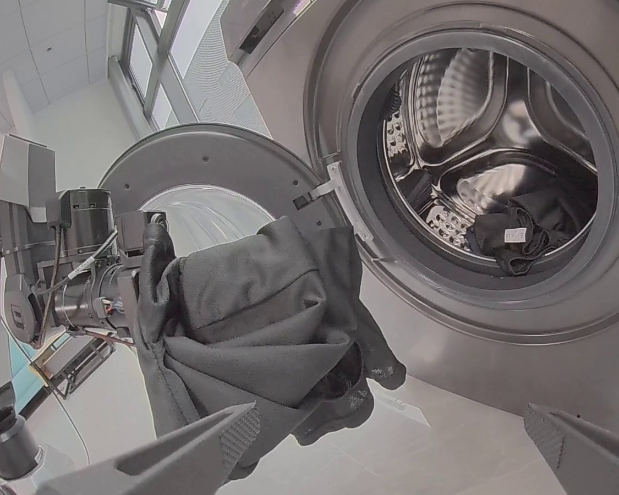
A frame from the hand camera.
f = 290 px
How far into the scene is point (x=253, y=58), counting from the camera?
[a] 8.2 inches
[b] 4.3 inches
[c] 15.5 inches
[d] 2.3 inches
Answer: [c]
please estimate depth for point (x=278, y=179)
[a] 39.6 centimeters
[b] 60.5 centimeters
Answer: [a]
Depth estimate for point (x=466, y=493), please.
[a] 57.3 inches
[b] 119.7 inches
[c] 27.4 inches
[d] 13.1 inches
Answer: [d]
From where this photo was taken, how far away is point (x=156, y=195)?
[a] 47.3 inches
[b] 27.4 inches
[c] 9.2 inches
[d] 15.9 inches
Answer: [d]
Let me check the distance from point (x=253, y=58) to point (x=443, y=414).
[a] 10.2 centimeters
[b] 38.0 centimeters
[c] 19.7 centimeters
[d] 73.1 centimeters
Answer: [d]
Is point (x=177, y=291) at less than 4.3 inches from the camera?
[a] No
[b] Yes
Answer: [a]
